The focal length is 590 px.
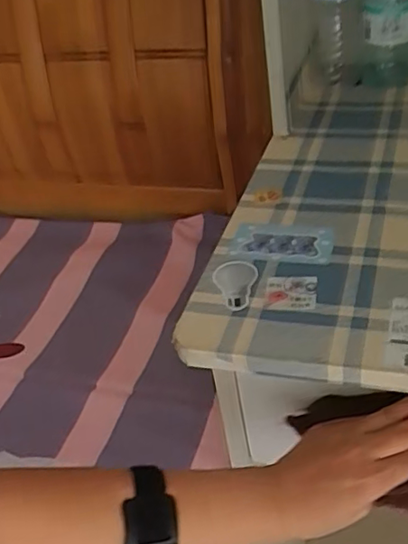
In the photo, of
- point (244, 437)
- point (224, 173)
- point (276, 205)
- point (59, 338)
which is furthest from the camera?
point (224, 173)

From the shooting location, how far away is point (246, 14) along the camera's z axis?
78.2 centimetres

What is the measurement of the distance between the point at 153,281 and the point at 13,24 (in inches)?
16.49

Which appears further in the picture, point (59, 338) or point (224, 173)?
point (224, 173)

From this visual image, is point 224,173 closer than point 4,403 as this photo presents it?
No

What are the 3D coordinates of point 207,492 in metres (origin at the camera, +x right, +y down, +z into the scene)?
(0.002, 0.149, 0.395)

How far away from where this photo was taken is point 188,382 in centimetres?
71.9

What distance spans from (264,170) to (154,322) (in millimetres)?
287

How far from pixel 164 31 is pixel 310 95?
0.214 m

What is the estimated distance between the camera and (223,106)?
857 millimetres

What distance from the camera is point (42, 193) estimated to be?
1.055 m

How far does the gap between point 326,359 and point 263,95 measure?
1.729 feet

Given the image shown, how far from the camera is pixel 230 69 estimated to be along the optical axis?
83.7cm

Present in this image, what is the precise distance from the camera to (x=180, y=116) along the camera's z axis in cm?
88.6

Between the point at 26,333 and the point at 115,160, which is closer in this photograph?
the point at 26,333

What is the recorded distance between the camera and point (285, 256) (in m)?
0.506

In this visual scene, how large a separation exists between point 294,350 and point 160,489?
5.16 inches

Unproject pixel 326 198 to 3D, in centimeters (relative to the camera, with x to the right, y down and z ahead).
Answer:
(11.9, -7.2, 57.4)

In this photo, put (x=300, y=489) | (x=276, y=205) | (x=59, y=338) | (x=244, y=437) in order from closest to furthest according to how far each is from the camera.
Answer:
(x=300, y=489), (x=244, y=437), (x=276, y=205), (x=59, y=338)

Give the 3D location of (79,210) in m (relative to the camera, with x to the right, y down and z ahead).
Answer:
(-0.211, -0.104, 1.042)

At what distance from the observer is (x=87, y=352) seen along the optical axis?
0.791 m

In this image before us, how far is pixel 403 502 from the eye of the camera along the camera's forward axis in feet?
1.332

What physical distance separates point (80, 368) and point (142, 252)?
0.791 ft
